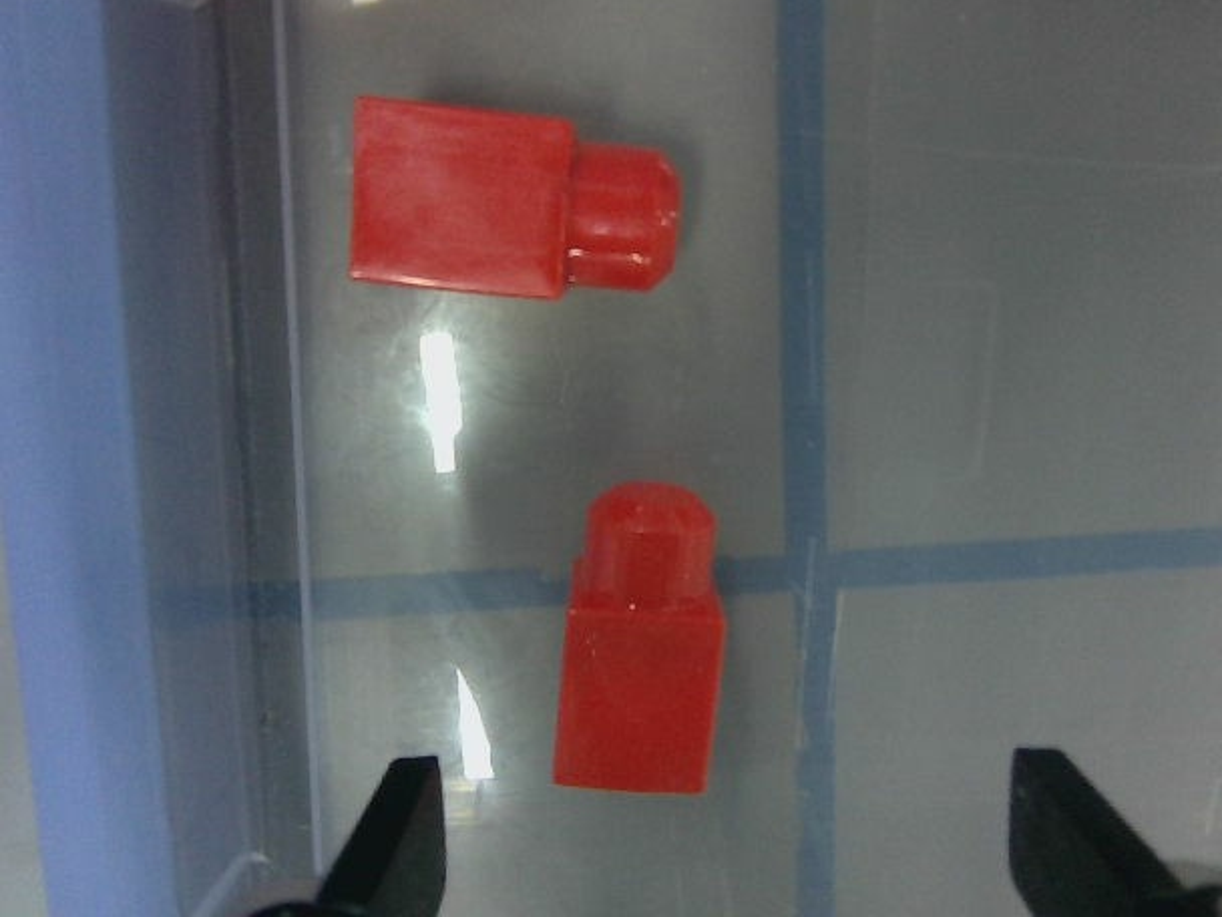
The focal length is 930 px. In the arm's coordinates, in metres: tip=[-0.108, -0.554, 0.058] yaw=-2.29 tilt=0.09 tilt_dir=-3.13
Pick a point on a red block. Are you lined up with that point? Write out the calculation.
Red block: at (646, 616)
Going straight down, the gripper lands at: (705, 710)
Gap right in the image ≈ -0.011 m
Gap up in the image ≈ 0.019 m
Image right, in the arm's axes = (cos(yaw), sin(yaw)) = (cos(-2.29), sin(-2.29)) = (-0.659, -0.752)
Image up, in the arm's axes = (-sin(yaw), cos(yaw)) = (0.752, -0.659)
Move = gap right × image right + gap up × image up = -0.011 × (-0.659, -0.752) + 0.019 × (0.752, -0.659) = (0.022, -0.004) m
New position = tip + move = (-0.108, -0.554) + (0.022, -0.004) = (-0.086, -0.558) m
Distance to move = √(0.022² + (-0.004)²) = 0.022 m
Lined up (within 0.02 m)? 0.022 ≥ 0.02, so no
